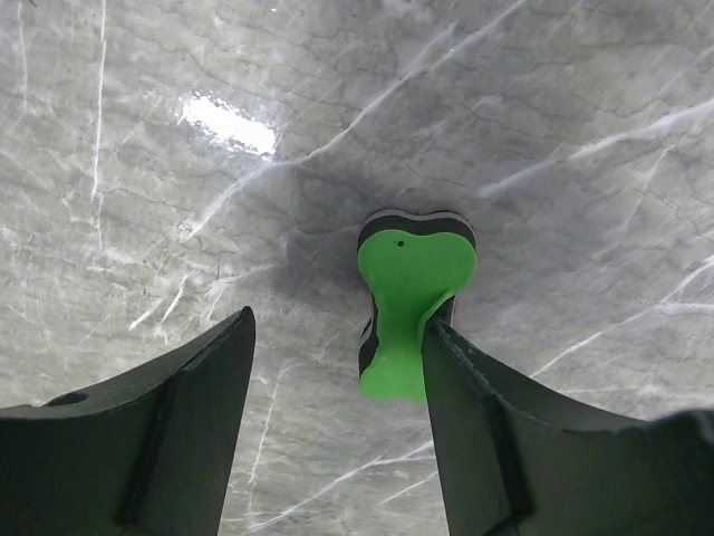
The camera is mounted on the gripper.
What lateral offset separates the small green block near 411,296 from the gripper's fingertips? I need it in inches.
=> right by 0.9
